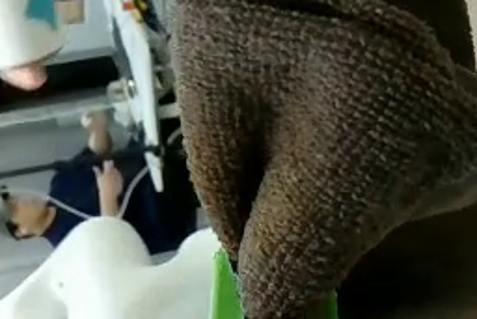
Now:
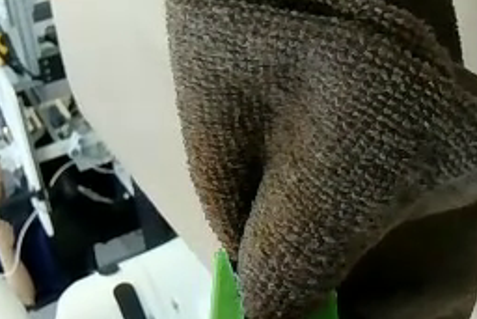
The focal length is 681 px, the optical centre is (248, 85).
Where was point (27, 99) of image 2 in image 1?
[157, 57]
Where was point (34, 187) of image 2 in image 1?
[151, 142]
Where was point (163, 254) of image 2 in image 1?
hidden
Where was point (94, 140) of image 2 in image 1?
hidden
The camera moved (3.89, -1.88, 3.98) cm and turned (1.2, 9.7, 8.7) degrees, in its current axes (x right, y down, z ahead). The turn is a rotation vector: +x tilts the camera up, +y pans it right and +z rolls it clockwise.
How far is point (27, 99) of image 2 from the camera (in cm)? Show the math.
In image 1: (157, 57)
Lens distortion: too large to triangulate
Estimated depth ≈ 216.0 cm
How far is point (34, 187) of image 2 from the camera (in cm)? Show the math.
In image 1: (151, 142)
Lens distortion: too large to triangulate
Estimated depth ≈ 216.9 cm
